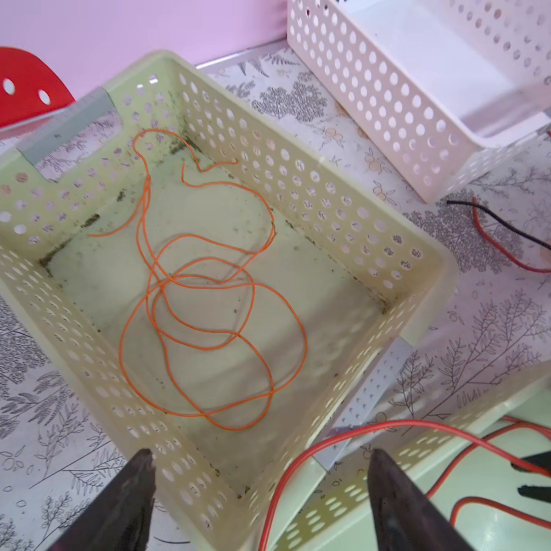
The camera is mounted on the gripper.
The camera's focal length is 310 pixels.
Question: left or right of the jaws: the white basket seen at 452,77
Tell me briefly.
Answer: right

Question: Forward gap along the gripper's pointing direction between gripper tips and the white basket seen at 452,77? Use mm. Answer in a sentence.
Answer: The white basket seen at 452,77 is 362 mm ahead.

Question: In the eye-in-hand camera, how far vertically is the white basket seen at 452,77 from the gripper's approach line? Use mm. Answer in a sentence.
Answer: Moving 134 mm up aligns it.

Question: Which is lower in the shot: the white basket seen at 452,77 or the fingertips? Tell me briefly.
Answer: The fingertips are lower in the shot.

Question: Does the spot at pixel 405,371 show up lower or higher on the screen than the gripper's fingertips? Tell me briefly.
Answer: The spot at pixel 405,371 is higher in the image.

